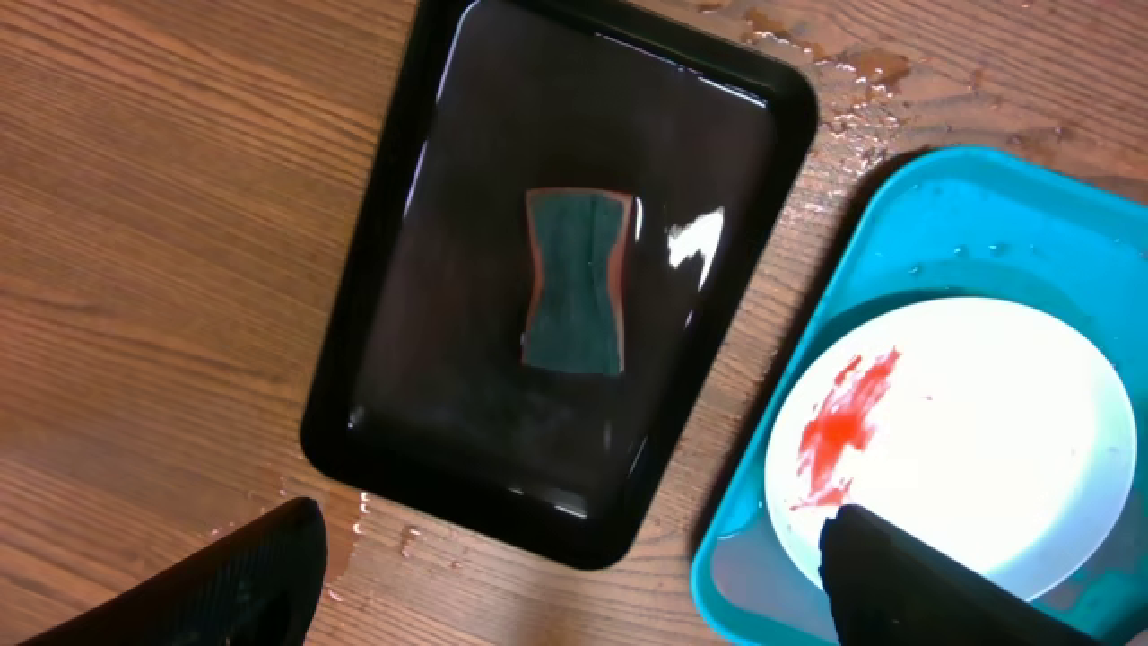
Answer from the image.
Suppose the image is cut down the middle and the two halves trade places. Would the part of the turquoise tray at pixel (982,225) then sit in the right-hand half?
no
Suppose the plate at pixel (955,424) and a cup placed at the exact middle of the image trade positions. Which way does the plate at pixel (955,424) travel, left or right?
left
